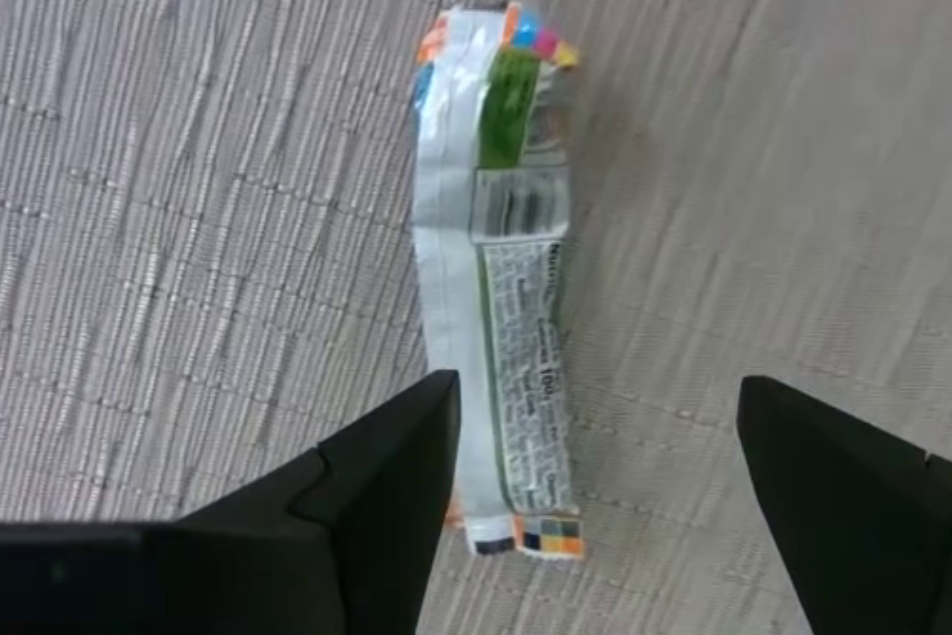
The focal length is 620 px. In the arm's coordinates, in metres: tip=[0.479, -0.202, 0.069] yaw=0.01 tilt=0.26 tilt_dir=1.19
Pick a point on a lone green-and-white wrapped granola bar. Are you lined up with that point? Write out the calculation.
Lone green-and-white wrapped granola bar: pixel (499, 275)
Where the gripper would land: (569, 342)
Gap right in the image ≈ -0.020 m
Gap up in the image ≈ 0.020 m
Image right, in the arm's axes = (cos(yaw), sin(yaw)) = (cos(0.01), sin(0.01)) = (1.000, 0.010)
Image up, in the arm's axes = (-sin(yaw), cos(yaw)) = (-0.010, 1.000)
Move = gap right × image right + gap up × image up = -0.020 × (1.000, 0.010) + 0.020 × (-0.010, 1.000) = (-0.020, 0.020) m
Target = tip + move = (0.479, -0.202) + (-0.020, 0.020) = (0.459, -0.182) m
Distance to move = √((-0.020)² + 0.020²) = 0.028 m
Lined up (within 0.02 m)? 0.028 ≥ 0.02, so no
